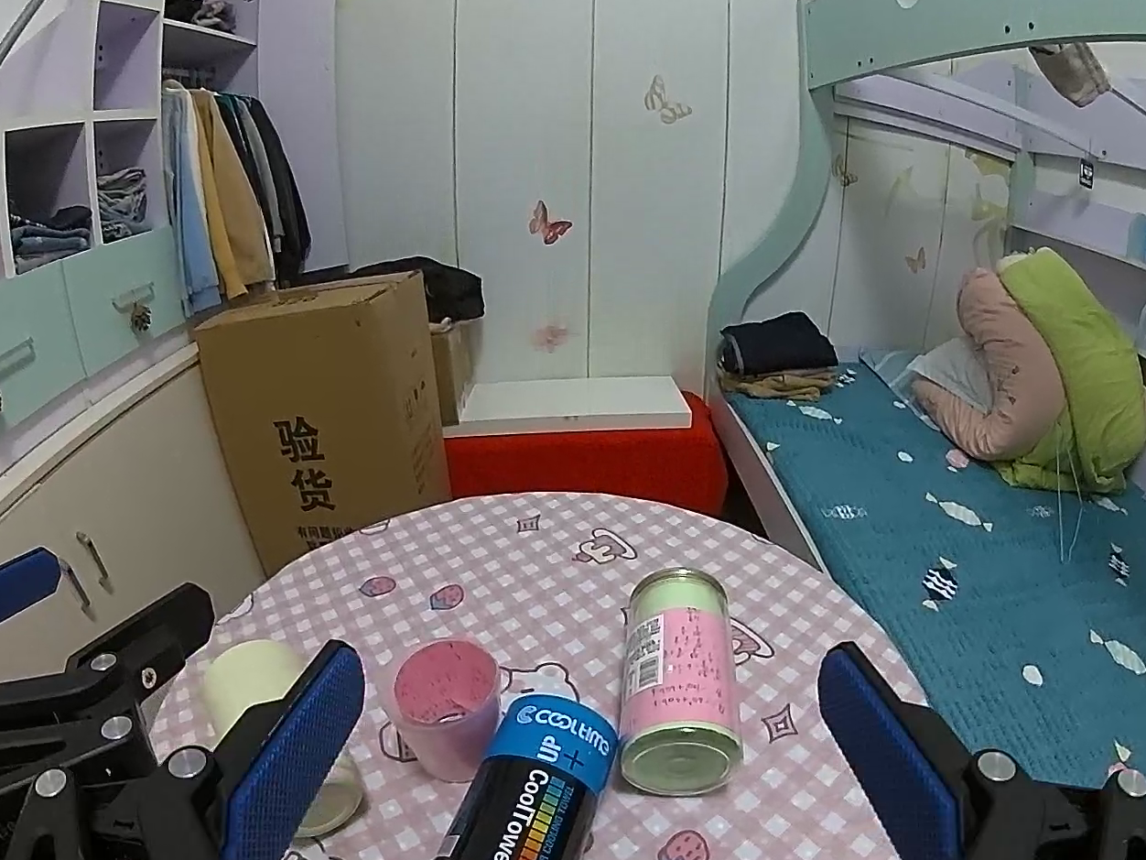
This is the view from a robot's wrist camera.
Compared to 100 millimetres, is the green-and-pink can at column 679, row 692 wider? nope
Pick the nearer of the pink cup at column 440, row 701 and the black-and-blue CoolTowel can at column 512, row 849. the black-and-blue CoolTowel can
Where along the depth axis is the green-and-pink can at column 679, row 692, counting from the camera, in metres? roughly 0.281 metres
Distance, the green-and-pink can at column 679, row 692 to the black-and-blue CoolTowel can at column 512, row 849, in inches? roughly 4.7 inches
